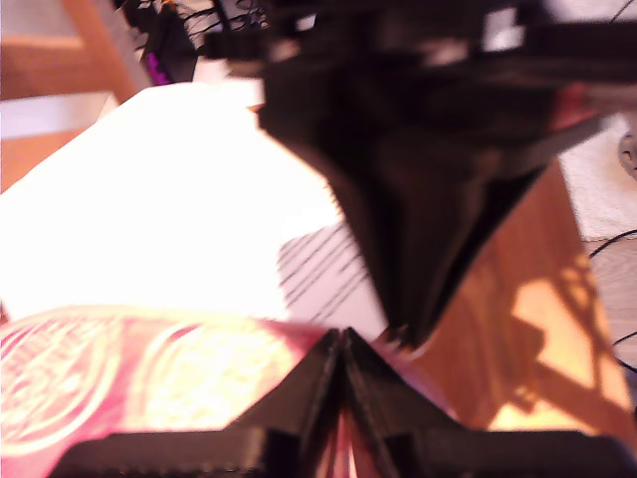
What's the camera depth reading for the surface at (424, 308)? -> 131 mm
Which sits further from the lens, the surface at (305, 107) or the surface at (205, 91)? -> the surface at (205, 91)
Tell me the distance between the camera and the surface at (583, 335). -> 203 mm
From where the camera stands, is the surface at (330, 140) or the surface at (517, 305) closer? -> the surface at (330, 140)
depth of the surface at (533, 61) -> 93 mm
Next, the distance between the surface at (583, 335) and the surface at (424, 308). -> 116 mm
